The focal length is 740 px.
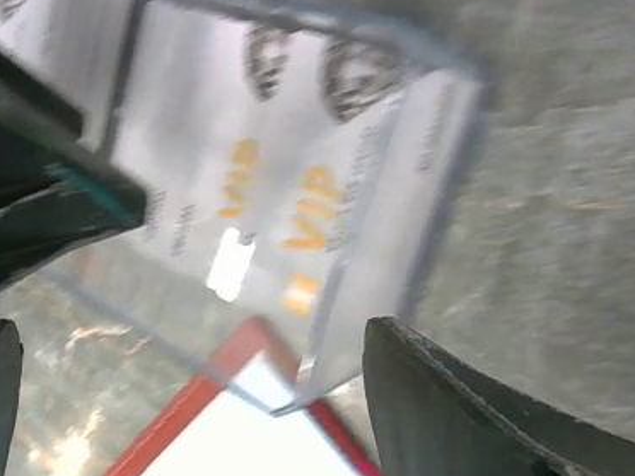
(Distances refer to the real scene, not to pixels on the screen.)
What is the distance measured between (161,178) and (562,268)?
13.9cm

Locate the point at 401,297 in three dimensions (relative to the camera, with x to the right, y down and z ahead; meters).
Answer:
(0.024, 0.018, 0.228)

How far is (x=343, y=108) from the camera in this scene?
0.764 ft

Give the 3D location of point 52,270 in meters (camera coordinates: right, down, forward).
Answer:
(-0.112, 0.014, 0.298)

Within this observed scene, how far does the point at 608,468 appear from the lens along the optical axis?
0.079 meters

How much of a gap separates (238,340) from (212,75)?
9.2cm

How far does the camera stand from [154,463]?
27.2 centimetres

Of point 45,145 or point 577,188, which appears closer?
point 45,145

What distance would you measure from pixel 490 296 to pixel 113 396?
15.4 centimetres

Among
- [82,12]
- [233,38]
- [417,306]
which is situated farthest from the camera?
[82,12]

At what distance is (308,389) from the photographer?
0.801ft

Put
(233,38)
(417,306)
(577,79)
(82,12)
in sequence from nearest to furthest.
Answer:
(577,79), (417,306), (233,38), (82,12)

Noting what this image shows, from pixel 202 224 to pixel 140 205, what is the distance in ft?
0.154

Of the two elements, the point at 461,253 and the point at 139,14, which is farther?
the point at 139,14

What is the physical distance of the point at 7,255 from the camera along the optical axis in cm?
18.9

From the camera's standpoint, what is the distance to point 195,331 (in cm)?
26.4

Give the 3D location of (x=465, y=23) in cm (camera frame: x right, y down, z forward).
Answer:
(4.0, -6.0, 21.4)

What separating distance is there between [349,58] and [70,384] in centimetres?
17.5

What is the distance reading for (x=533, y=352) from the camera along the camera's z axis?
0.212 m

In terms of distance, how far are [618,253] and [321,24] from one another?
0.108m

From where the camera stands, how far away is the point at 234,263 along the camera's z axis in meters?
0.255

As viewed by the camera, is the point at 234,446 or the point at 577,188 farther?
the point at 234,446

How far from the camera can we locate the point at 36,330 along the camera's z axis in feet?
0.999
